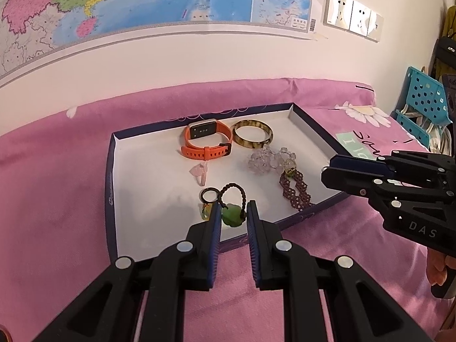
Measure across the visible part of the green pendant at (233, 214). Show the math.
Real span: about 1.5 cm
Edge pixels: (233, 204), (233, 227)
Span in the image = 227 - 204 = 23 px
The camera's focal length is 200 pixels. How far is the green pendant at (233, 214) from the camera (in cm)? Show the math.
Distance = focal length * real span / span in the image = 200 * 1.5 / 23 = 13.0 cm
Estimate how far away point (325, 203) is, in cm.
19.3
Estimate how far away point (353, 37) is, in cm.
39.0
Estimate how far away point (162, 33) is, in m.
0.268
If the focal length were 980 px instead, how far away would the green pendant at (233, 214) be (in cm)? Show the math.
Distance = focal length * real span / span in the image = 980 * 1.5 / 23 = 63.9 cm
